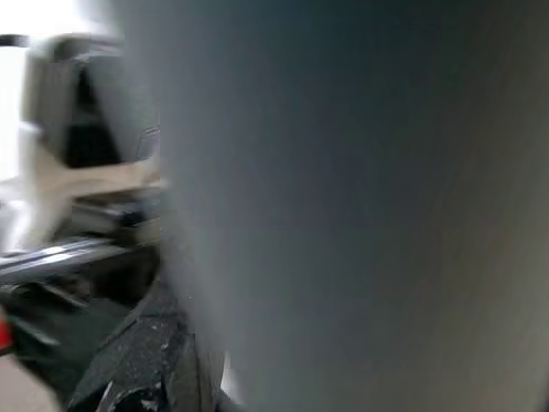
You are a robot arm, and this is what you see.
the spot at pixel (135, 402) / the spot at pixel (471, 159) distance (inches): 2.1
distance camera to the spot at pixel (49, 135) (inches): 5.3
distance camera to the spot at pixel (135, 402) (inches): 2.5
viewer distance to the spot at pixel (46, 120) (inches): 5.2
deeper object, the spot at pixel (146, 391) vs the spot at pixel (114, 232): spot at pixel (114, 232)
distant one of the spot at pixel (471, 159), the spot at pixel (53, 326): spot at pixel (53, 326)
